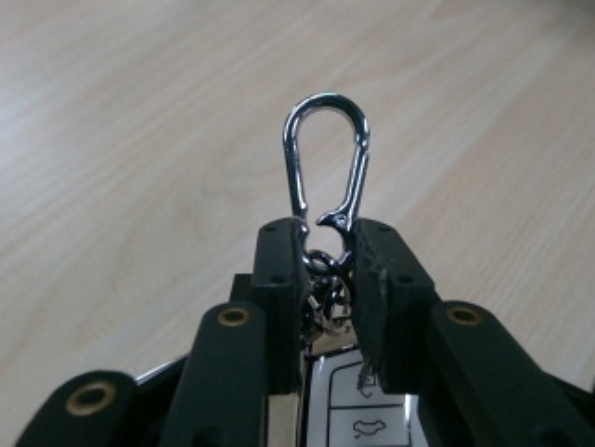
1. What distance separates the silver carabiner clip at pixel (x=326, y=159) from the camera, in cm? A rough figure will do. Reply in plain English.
The estimated depth of the silver carabiner clip at pixel (x=326, y=159) from the camera is 18 centimetres.
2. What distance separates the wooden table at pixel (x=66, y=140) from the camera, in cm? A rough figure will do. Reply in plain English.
The estimated depth of the wooden table at pixel (x=66, y=140) from the camera is 18 centimetres.
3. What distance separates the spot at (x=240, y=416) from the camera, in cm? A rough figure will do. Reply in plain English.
The estimated depth of the spot at (x=240, y=416) from the camera is 5 centimetres.
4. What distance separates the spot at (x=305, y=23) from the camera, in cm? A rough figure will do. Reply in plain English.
The estimated depth of the spot at (x=305, y=23) from the camera is 23 centimetres.
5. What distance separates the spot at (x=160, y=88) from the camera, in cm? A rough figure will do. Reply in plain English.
The estimated depth of the spot at (x=160, y=88) from the camera is 20 centimetres.
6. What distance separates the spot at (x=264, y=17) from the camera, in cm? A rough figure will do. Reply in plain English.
The estimated depth of the spot at (x=264, y=17) from the camera is 23 centimetres.
